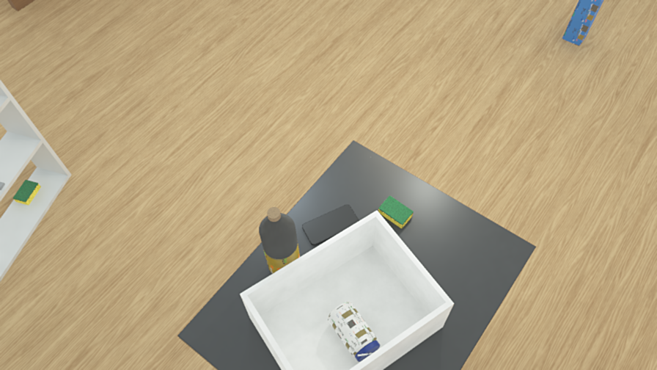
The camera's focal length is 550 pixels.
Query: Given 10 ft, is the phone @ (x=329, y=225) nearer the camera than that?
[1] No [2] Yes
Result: 2
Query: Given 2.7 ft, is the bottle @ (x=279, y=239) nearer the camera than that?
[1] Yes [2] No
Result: 2
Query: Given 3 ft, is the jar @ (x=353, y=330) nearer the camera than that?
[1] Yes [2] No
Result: 2
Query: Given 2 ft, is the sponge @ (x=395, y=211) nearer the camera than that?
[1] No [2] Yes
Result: 1
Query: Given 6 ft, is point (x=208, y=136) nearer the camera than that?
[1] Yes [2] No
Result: 2
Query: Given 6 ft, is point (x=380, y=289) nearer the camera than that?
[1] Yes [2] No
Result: 1
